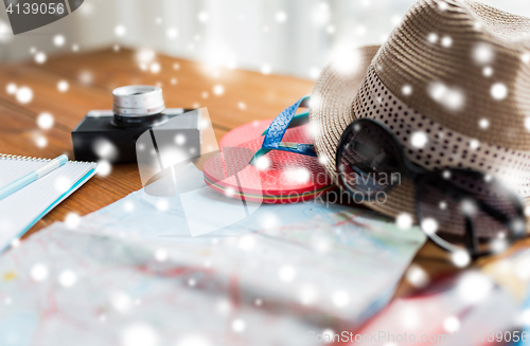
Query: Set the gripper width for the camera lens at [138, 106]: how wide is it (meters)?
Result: Approximately 0.047 m.
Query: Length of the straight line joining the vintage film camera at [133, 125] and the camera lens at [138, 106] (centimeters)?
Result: Approximately 1.8 cm.
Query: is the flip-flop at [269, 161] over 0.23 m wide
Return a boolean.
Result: False
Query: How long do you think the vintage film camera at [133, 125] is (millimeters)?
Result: Approximately 118 mm.
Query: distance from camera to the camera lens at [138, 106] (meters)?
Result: Approximately 0.518 m.
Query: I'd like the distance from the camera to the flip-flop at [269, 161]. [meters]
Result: Approximately 0.493 m.
